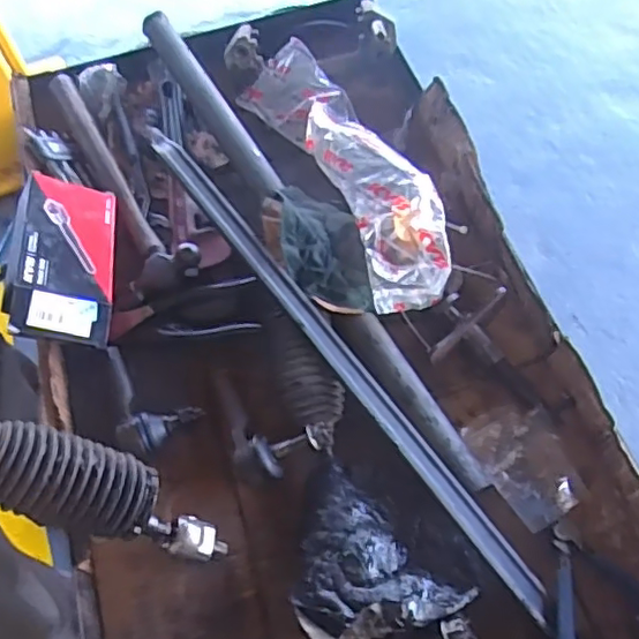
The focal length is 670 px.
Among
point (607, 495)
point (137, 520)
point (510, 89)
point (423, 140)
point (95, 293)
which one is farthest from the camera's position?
point (510, 89)

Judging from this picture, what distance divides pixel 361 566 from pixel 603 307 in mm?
1237

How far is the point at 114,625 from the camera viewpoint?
1.793ft

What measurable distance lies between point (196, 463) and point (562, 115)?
167.6 centimetres

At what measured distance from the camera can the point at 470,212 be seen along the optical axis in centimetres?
70.9

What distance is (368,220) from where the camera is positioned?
659mm

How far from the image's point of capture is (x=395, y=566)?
0.524 m

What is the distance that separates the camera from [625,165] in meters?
1.829

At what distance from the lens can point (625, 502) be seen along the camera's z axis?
557 mm

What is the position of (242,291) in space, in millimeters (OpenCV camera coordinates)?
(-77, -28, 675)

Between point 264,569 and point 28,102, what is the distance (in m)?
0.623

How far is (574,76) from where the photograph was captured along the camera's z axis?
6.492 ft

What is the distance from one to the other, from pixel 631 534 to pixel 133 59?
2.588 ft

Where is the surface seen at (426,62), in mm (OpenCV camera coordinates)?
(310, -746, 1950)

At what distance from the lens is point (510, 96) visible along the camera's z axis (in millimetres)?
1923

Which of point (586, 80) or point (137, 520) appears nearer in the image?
point (137, 520)

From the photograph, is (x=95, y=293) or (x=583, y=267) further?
(x=583, y=267)

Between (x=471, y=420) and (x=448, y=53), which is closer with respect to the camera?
(x=471, y=420)

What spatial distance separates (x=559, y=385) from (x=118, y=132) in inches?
22.63

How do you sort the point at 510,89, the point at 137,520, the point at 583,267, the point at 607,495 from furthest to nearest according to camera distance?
the point at 510,89, the point at 583,267, the point at 607,495, the point at 137,520

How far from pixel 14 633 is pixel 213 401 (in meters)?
0.454

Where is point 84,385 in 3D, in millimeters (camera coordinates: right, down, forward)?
(-225, 64, 643)

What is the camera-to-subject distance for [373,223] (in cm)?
65.5
